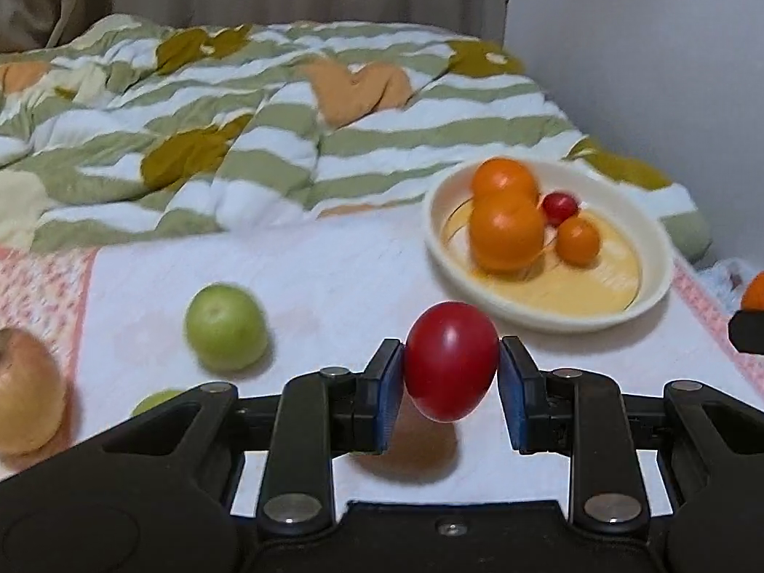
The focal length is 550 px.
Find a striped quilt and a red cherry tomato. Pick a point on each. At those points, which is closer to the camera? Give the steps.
Striped quilt: pixel (140, 130), depth ~ 78.1 cm
Red cherry tomato: pixel (452, 344), depth ~ 14.1 cm
Depths: 14.1 < 78.1
Closer to the camera: red cherry tomato
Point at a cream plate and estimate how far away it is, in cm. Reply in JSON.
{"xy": [609, 285], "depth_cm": 40.7}
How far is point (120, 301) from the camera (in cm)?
32.6
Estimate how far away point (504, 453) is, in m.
0.291
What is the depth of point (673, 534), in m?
0.054
